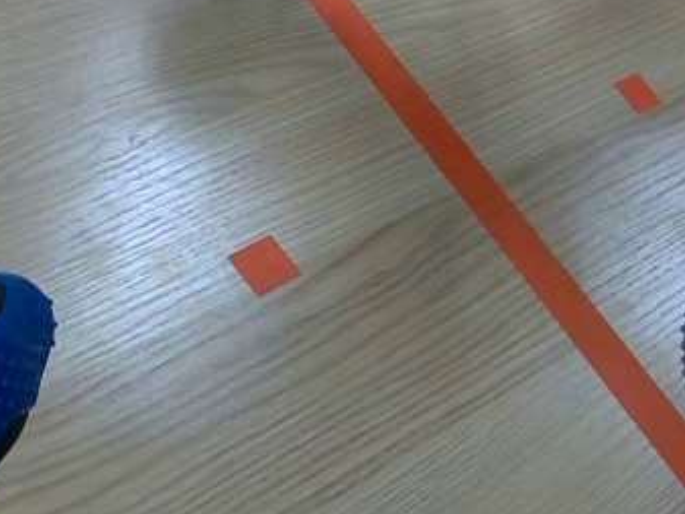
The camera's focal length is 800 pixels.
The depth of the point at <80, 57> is 0.321 meters.
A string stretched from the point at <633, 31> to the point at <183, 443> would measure 0.304 meters.
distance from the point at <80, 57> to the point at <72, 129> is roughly 0.036 meters
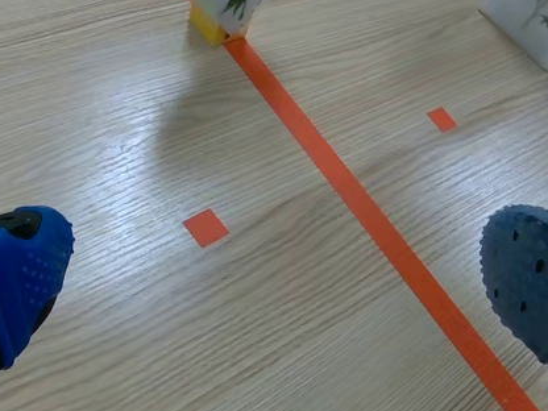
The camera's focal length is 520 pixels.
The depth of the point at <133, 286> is 0.272 meters.
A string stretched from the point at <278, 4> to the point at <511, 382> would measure 0.316 meters.
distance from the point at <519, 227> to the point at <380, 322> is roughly 0.211 meters
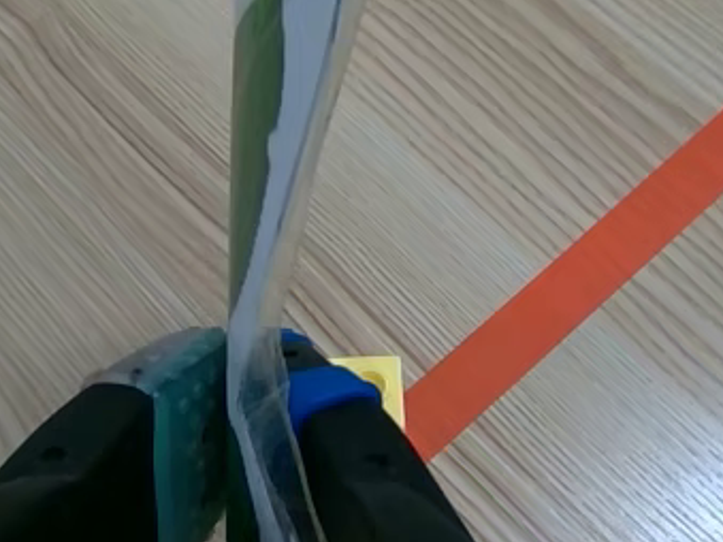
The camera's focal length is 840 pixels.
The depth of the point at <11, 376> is 0.269 meters.
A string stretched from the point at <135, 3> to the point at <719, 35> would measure 0.215 meters.
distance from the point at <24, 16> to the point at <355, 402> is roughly 0.284 meters
